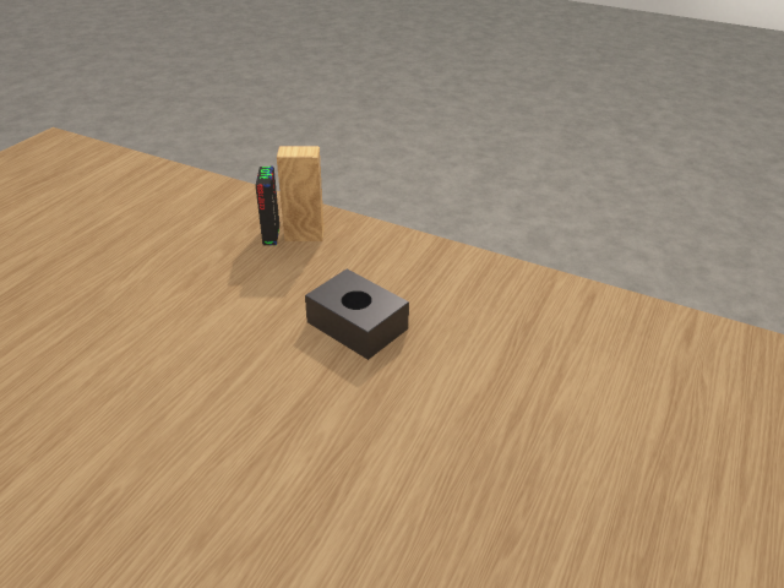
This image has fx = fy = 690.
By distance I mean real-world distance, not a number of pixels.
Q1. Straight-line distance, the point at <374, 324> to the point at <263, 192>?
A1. 18 cm

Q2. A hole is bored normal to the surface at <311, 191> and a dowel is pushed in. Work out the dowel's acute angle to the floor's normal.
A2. 90°

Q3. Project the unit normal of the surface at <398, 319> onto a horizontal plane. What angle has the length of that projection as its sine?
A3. 89°

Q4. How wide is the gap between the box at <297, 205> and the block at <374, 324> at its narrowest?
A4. 9 cm

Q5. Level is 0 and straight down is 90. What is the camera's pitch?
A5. 38°

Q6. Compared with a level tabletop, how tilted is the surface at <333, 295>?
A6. 0°

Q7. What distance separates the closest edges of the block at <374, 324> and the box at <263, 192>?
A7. 10 cm

